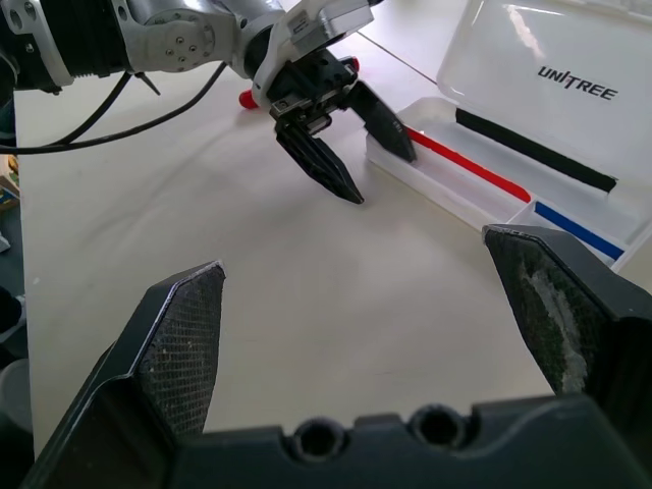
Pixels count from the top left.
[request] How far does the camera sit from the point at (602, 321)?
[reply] 6.0 centimeters
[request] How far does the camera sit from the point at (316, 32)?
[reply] 22.3 centimeters
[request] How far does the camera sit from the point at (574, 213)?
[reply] 28.0 centimeters
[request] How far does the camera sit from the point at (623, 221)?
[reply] 27.3 centimeters
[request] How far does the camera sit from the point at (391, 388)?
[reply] 21.3 centimeters
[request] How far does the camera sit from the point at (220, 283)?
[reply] 10.0 centimeters
